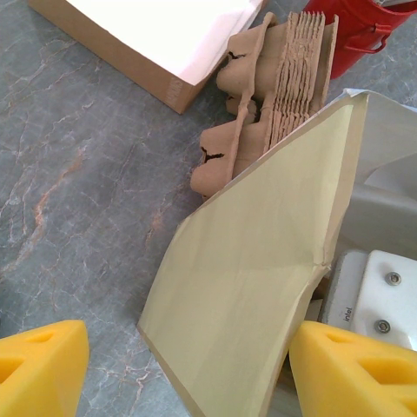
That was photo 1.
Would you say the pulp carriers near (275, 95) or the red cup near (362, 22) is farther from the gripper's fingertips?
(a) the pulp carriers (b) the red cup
b

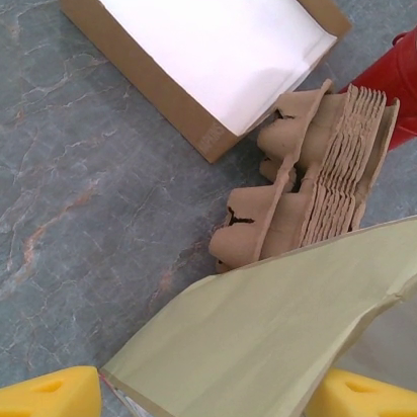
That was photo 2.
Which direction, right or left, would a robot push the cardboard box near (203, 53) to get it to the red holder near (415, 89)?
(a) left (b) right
b

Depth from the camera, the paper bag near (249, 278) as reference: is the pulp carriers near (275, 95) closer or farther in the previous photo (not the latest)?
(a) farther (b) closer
a

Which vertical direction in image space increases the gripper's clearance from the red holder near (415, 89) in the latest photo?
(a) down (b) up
a

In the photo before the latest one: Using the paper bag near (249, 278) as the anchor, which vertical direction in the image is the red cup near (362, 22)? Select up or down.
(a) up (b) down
a

